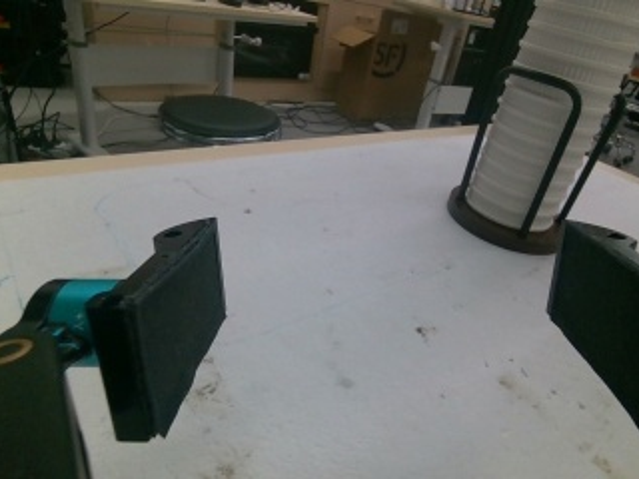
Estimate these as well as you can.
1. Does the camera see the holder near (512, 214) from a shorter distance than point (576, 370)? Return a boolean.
False
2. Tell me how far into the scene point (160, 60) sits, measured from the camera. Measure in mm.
1765 millimetres
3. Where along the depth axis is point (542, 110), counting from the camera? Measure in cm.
29.7 centimetres
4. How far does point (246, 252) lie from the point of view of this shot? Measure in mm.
281 millimetres
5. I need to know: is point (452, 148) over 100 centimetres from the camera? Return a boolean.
False
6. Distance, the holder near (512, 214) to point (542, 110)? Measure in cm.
8.1 centimetres
